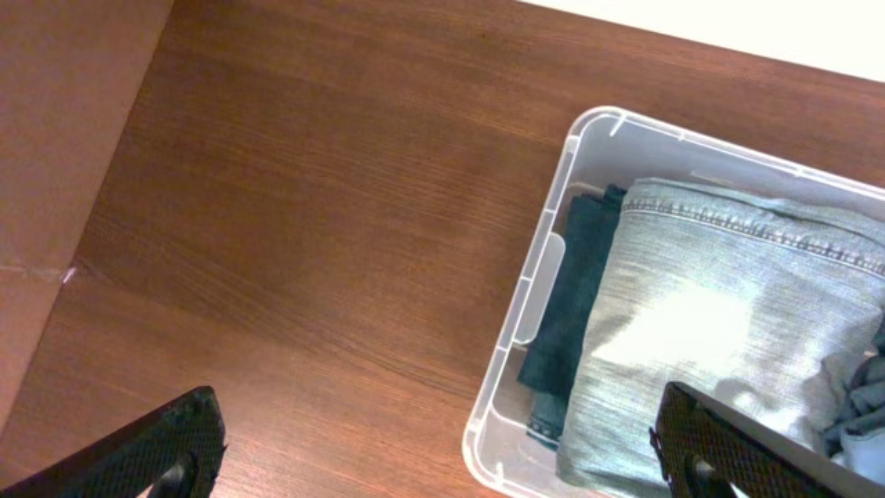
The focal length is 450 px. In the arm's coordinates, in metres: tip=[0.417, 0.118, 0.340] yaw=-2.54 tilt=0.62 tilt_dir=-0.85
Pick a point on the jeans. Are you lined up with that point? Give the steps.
Jeans: pixel (736, 311)
Spot straight below the gripper: (470, 340)
Gap right in the image ≈ 0.198 m
Gap up in the image ≈ 0.028 m
Image right, in the arm's axes = (cos(yaw), sin(yaw)) = (cos(-2.54), sin(-2.54)) = (-0.824, -0.566)
Image up, in the arm's axes = (-sin(yaw), cos(yaw)) = (0.566, -0.824)
Move = gap right · image right + gap up · image up = 0.198 · (-0.824, -0.566) + 0.028 · (0.566, -0.824) = (-0.147, -0.135) m
Goal = tip + move = (0.417, 0.118) + (-0.147, -0.135) = (0.270, -0.017) m
Length of the move = √((-0.147)² + (-0.135)²) = 0.200 m
Lined up (within 0.02 m)? 0.200 ≥ 0.02, so no
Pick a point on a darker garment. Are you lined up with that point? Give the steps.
Darker garment: pixel (591, 222)
Spot straight below the gripper: (470, 340)
Gap right in the image ≈ 0.107 m
Gap up in the image ≈ 0.107 m
Image right, in the arm's axes = (cos(yaw), sin(yaw)) = (cos(-2.54), sin(-2.54)) = (-0.824, -0.566)
Image up, in the arm's axes = (-sin(yaw), cos(yaw)) = (0.566, -0.824)
Move = gap right · image right + gap up · image up = 0.107 · (-0.824, -0.566) + 0.107 · (0.566, -0.824) = (-0.028, -0.149) m
Goal = tip + move = (0.417, 0.118) + (-0.028, -0.149) = (0.389, -0.031) m
Length of the move = √((-0.028)² + (-0.149)²) = 0.152 m
Lined up (within 0.02 m)? 0.152 ≥ 0.02, so no
